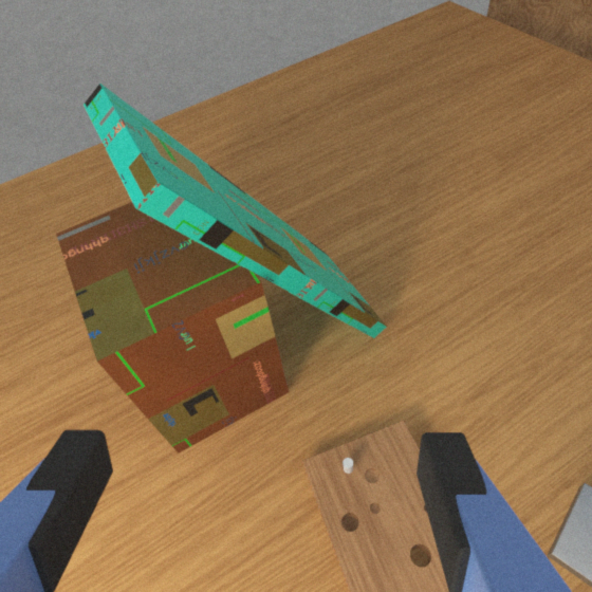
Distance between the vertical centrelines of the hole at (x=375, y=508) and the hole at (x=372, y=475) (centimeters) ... 2.1
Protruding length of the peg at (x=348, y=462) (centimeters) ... 1.2
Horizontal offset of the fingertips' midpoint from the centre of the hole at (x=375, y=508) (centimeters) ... 5.6
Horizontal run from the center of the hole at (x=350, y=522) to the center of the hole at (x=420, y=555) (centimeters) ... 4.7
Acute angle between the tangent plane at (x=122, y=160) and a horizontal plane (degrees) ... 31
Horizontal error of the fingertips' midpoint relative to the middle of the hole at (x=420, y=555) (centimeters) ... 6.4
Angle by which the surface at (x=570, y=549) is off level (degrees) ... 0
